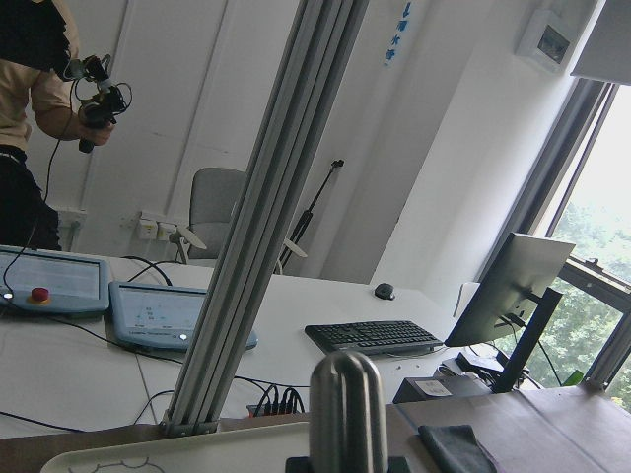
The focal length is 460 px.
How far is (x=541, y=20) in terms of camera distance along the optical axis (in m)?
2.294

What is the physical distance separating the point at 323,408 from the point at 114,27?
92.90 inches

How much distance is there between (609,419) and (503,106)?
1812mm

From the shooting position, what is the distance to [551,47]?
7.943ft

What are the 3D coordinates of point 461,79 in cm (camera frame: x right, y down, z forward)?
(71.4, -78.3, 224.4)

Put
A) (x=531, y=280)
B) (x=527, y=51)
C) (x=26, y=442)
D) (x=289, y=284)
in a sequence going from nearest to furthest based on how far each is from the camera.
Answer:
(x=26, y=442), (x=531, y=280), (x=289, y=284), (x=527, y=51)

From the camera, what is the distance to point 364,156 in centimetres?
263.5

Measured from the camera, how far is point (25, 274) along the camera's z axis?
954 mm

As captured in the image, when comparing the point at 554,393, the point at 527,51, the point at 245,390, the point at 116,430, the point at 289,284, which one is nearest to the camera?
the point at 116,430

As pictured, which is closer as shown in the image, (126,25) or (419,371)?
(419,371)

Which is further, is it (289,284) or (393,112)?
(393,112)

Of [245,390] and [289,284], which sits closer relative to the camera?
[245,390]

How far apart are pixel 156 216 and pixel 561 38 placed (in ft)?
7.837

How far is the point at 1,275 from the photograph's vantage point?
36.16 inches

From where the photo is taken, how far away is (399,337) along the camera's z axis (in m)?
1.331

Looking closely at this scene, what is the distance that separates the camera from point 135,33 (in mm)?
2115

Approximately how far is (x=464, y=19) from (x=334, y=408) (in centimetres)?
249.9

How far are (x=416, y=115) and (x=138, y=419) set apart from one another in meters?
2.094

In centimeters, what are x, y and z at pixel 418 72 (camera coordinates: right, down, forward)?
(54.2, -88.3, 242.6)

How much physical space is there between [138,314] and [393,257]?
180.7 cm

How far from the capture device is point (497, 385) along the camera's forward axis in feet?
4.184

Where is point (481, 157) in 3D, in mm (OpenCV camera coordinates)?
(935, -464, 2592)

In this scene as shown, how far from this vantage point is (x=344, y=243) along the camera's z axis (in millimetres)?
2753
